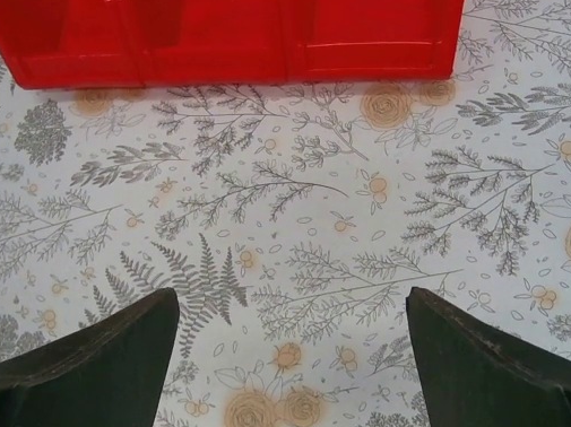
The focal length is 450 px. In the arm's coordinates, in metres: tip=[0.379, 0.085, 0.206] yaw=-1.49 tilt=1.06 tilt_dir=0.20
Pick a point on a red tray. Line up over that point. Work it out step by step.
Red tray: at (67, 25)
Going straight down, the gripper lands at: (346, 312)
Gap right in the image ≈ -0.257 m
Gap up in the image ≈ 0.268 m
Image right, in the arm's axes = (cos(yaw), sin(yaw)) = (cos(-1.49), sin(-1.49)) = (0.081, -0.997)
Image up, in the arm's axes = (-sin(yaw), cos(yaw)) = (0.997, 0.081)
Move = gap right × image right + gap up × image up = -0.257 × (0.081, -0.997) + 0.268 × (0.997, 0.081) = (0.246, 0.278) m
Goal = tip + move = (0.379, 0.085) + (0.246, 0.278) = (0.625, 0.363) m
Length of the move = √(0.246² + 0.278²) = 0.371 m
Lined up before the move (within 0.02 m)? 0.371 ≥ 0.02, so no
